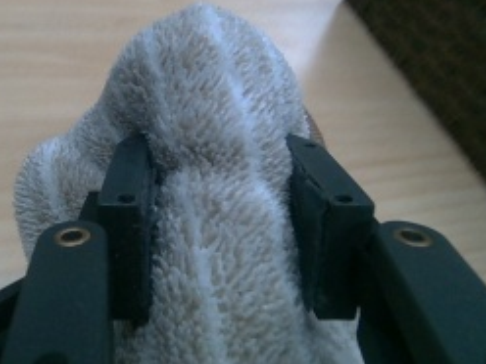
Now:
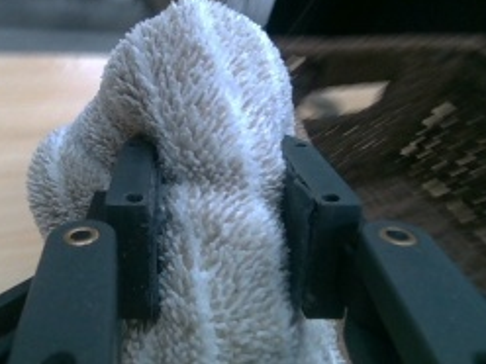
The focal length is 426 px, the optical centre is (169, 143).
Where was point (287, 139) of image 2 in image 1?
on the gripper
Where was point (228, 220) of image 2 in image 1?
moved
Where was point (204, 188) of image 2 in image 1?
moved
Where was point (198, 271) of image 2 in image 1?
moved
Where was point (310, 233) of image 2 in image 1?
on the gripper
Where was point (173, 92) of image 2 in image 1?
moved
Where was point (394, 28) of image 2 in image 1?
out of view
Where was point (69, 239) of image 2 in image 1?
on the gripper
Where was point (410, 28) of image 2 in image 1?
out of view
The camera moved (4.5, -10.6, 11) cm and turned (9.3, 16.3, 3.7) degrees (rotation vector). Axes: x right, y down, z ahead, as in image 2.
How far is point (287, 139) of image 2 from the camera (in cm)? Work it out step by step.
Match in image 1: it moves with the camera, so can't triangulate
Depth ≈ 9.7 cm
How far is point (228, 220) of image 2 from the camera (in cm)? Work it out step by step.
Match in image 1: it moved, so can't triangulate
Depth ≈ 8.5 cm
